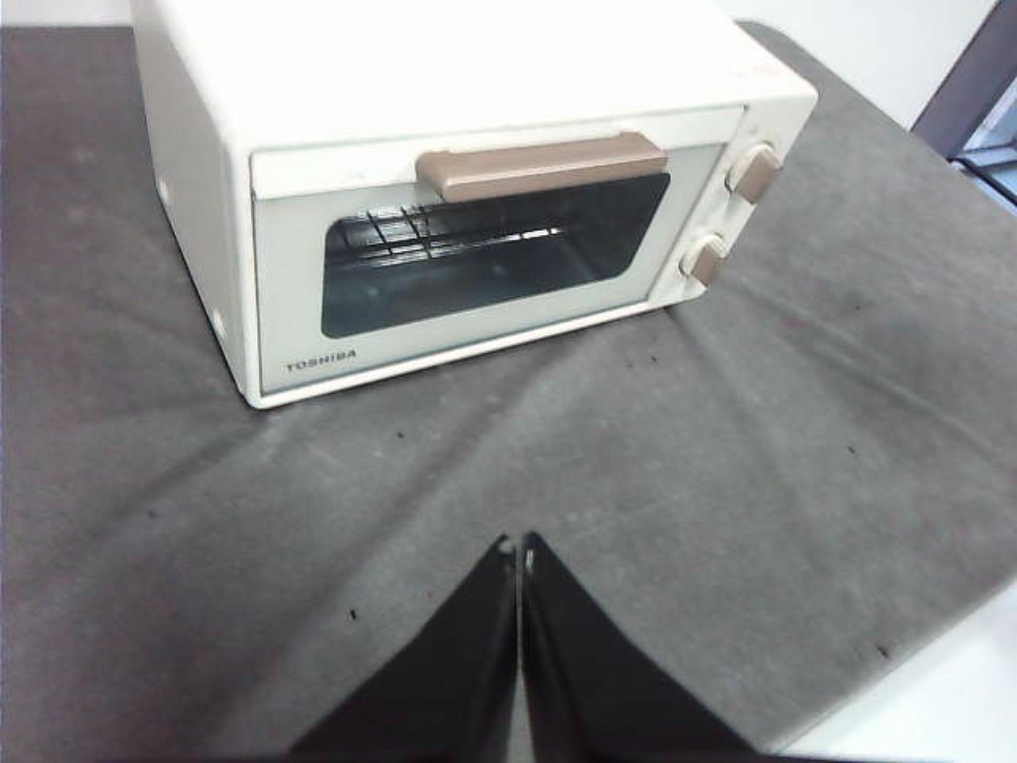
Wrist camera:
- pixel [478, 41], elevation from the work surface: 20.0 cm
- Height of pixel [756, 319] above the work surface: 0.0 cm
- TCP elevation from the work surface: 26.9 cm
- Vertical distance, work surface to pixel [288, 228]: 14.7 cm
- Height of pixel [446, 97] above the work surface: 19.9 cm
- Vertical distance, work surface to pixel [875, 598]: 0.0 cm
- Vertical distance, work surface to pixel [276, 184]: 17.2 cm
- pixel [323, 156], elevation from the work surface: 18.4 cm
